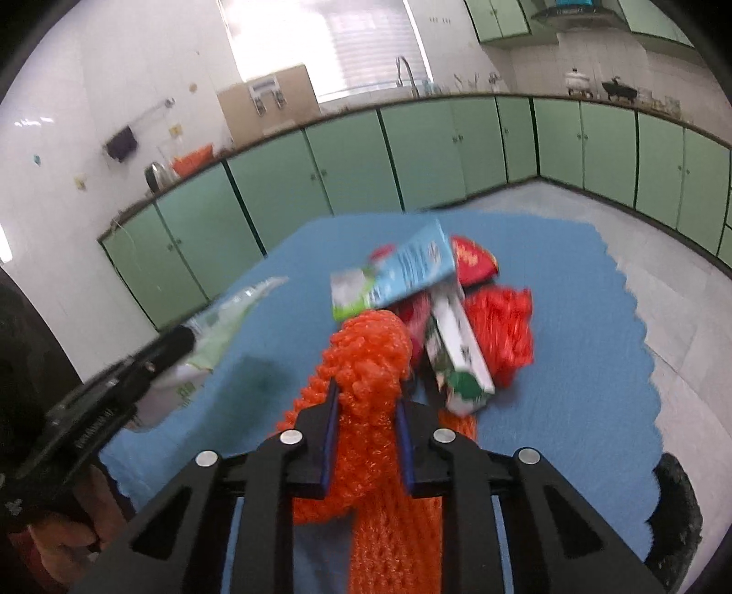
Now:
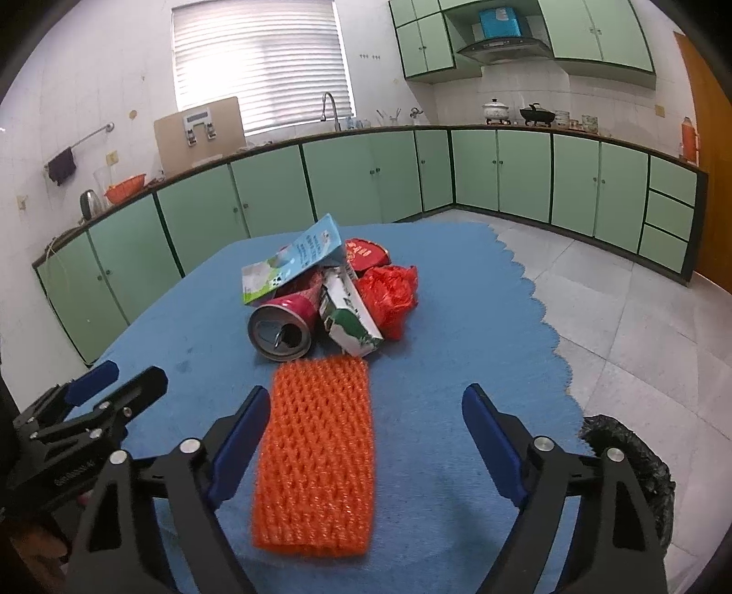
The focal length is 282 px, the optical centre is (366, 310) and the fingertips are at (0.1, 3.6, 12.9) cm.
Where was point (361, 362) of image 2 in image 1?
[471, 421]
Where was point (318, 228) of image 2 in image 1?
[424, 235]
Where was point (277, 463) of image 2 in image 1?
[377, 542]
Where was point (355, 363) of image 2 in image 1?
[465, 424]
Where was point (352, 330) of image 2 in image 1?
[470, 393]
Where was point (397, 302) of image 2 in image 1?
[519, 356]
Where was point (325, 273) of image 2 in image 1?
[433, 295]
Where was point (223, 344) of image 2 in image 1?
[309, 362]
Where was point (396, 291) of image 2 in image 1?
[518, 339]
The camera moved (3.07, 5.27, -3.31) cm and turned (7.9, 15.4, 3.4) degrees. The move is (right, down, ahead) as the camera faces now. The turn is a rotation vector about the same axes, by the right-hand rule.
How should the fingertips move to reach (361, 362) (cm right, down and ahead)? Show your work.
Match in image 1: (471, 421)
Lens distortion: too large to triangulate
Depth by eye ≈ 18.6 cm
Right of the camera = (x - centre x) · depth / focal length = (361 - 366) · 18.6 / 282 = -0.3 cm
Down from the camera = (y - centre y) · depth / focal length = (362 - 310) · 18.6 / 282 = 3.4 cm
Offset = (right, down, depth) - fingertips = (-0.3, 3.4, 18.6) - (0.1, 3.6, 12.9) = (-0.4, -0.2, 5.7) cm
Between the fingers? no
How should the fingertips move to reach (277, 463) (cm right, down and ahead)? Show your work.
Match in image 1: (377, 542)
Lens distortion: too large to triangulate
Depth by eye ≈ 12.2 cm
Right of the camera ≈ -4.5 cm
Down from the camera ≈ 7.7 cm
Offset = (right, down, depth) - fingertips = (-4.5, 7.7, 12.2) - (0.1, 3.6, 12.9) = (-4.6, 4.1, -0.7) cm
Between the fingers? no
